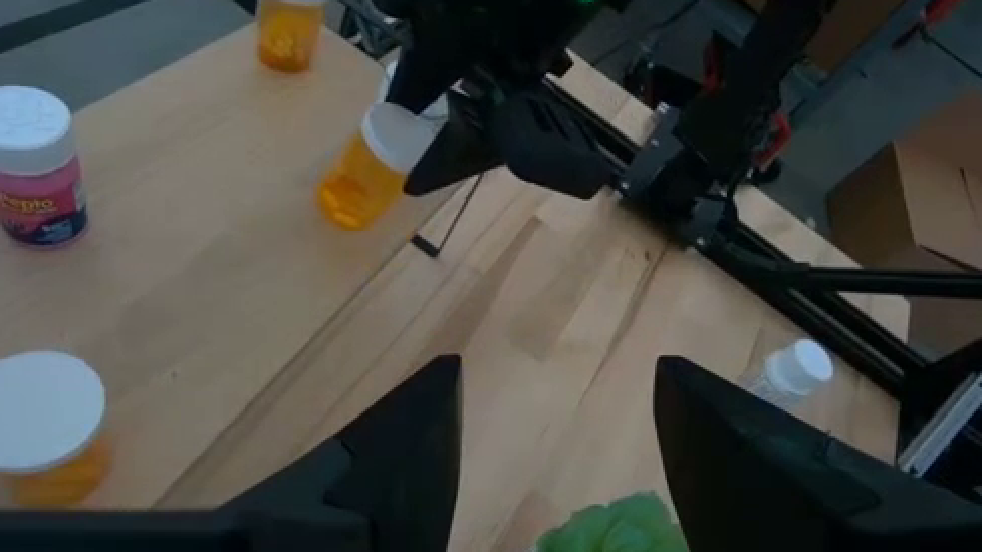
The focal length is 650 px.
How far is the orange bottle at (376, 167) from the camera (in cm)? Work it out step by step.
Actual size ≈ 3.7 cm
Opposite edges: (346, 149), (403, 185)
Size in pixels = √((403 - 346)² + (185 - 149)²) = 67 px
Depth = focal length · actual size / size in pixels = 650 · 3.7 / 67 = 35.9 cm
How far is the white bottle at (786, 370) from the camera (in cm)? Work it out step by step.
Actual size ≈ 4.8 cm
Opposite edges: (774, 353), (805, 398)
Size in pixels = √((805 - 774)² + (398 - 353)²) = 55 px
Depth = focal length · actual size / size in pixels = 650 · 4.8 / 55 = 56.7 cm
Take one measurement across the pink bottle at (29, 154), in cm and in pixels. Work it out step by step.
Actual size ≈ 8.2 cm
Opposite edges: (8, 86), (57, 245)
Size in pixels = √((57 - 8)² + (245 - 86)²) = 166 px
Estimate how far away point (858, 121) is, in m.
3.097
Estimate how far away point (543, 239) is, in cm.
68.2
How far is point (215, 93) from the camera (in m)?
0.427
